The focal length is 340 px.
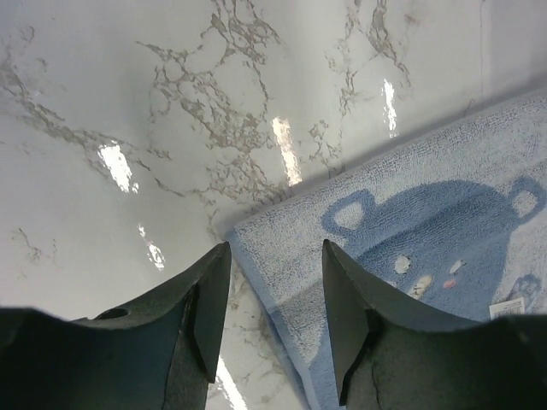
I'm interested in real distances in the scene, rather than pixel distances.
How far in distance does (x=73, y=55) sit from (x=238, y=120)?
0.08 meters

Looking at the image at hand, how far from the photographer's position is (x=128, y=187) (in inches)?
6.77

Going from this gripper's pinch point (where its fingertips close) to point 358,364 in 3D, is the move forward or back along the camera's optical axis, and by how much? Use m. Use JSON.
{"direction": "back", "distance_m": 0.069}

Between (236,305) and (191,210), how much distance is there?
71 mm

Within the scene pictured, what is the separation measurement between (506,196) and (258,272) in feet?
0.65

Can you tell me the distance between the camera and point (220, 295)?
12.0 cm

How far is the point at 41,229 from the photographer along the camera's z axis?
6.52 inches

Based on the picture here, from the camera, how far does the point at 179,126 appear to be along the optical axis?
170 millimetres

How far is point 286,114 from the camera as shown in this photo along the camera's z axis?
185 millimetres

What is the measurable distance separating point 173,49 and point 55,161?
7.7 cm

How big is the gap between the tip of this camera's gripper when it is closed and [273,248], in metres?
0.06

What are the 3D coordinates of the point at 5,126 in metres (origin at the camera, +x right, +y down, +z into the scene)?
(-0.122, -0.035, 0.148)

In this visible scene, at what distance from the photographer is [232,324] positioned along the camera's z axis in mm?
219

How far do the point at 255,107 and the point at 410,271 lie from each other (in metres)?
0.16

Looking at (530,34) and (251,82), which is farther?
(530,34)

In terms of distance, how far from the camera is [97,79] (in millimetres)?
152

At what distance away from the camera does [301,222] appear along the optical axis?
0.680ft

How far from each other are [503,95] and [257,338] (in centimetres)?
23.8

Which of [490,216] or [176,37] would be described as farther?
[490,216]

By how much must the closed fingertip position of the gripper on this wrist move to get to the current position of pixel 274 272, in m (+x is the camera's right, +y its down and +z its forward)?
(-0.001, 0.023, 0.064)

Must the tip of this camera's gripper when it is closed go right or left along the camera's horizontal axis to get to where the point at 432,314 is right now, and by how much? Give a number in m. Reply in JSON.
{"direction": "right", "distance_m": 0.034}

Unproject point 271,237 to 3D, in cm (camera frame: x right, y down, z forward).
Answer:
(-0.4, 1.9, 20.2)

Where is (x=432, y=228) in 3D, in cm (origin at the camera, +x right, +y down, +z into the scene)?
(10.8, 1.6, 23.4)

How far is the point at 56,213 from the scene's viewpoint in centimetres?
16.5

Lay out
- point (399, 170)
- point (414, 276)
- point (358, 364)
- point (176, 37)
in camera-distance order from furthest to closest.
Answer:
point (414, 276), point (399, 170), point (176, 37), point (358, 364)

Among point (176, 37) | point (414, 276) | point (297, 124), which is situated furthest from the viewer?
point (414, 276)

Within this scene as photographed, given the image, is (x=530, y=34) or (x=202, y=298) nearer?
(x=202, y=298)
